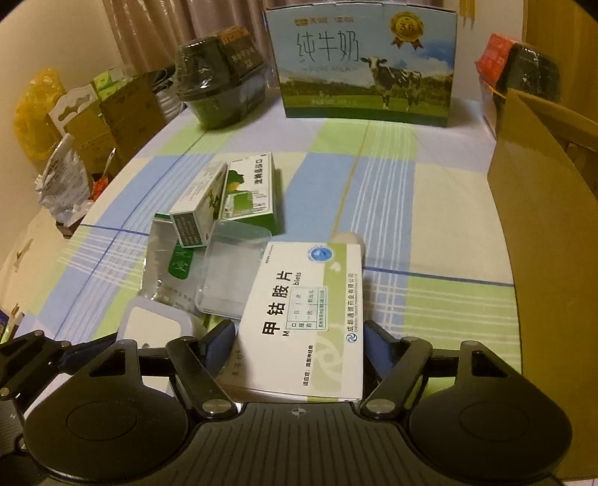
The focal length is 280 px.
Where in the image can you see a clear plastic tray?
[232, 277]

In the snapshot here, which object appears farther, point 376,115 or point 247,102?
point 247,102

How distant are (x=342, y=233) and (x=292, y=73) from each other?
0.29m

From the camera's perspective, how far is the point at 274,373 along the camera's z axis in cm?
11.7

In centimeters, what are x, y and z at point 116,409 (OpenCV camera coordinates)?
(-4.2, 3.5, 4.8)

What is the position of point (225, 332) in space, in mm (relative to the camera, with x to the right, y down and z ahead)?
(-33, 34, 124)

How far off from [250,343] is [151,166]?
0.43m

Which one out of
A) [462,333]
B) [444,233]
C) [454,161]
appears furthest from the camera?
[454,161]

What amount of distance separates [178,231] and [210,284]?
0.06 meters

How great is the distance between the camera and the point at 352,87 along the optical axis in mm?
370

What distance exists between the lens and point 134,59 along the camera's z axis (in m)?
1.23

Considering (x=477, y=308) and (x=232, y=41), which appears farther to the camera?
(x=232, y=41)

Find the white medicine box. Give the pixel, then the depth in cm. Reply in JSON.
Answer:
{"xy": [310, 314], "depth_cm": 14.2}

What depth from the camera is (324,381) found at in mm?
113

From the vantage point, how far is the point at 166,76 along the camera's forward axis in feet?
3.63

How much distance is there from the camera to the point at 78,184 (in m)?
0.84

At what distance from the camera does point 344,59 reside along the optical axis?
334 millimetres

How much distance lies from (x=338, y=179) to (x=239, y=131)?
0.23m

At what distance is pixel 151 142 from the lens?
1.609 feet
